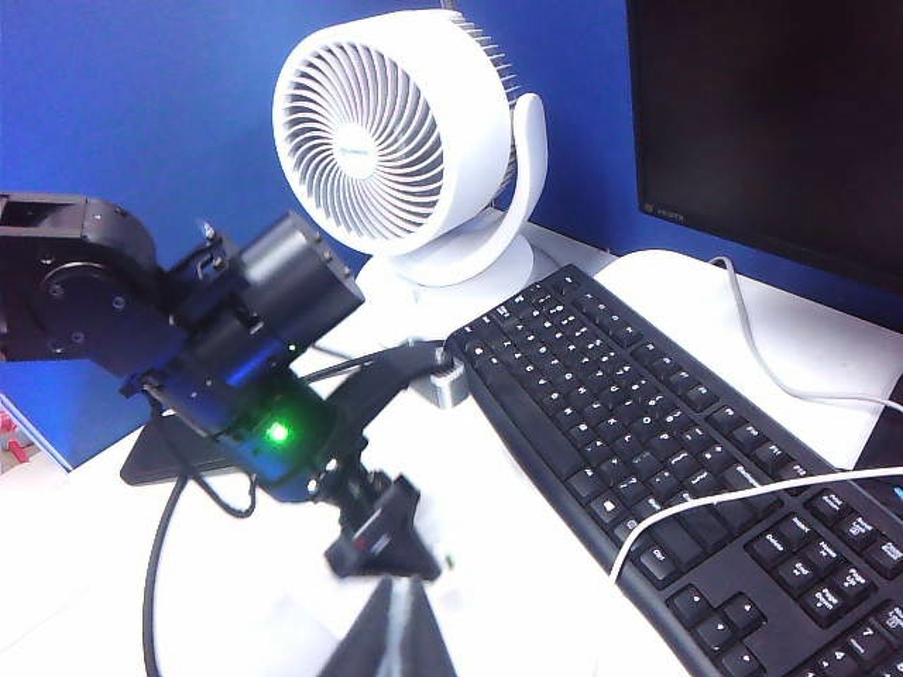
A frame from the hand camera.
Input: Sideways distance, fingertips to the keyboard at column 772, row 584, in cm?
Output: Close to 17.6 cm to the right.
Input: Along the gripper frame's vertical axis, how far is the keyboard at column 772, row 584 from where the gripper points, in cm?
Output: Move 21.8 cm down.
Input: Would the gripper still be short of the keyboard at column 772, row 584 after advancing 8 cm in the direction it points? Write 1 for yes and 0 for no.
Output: 1
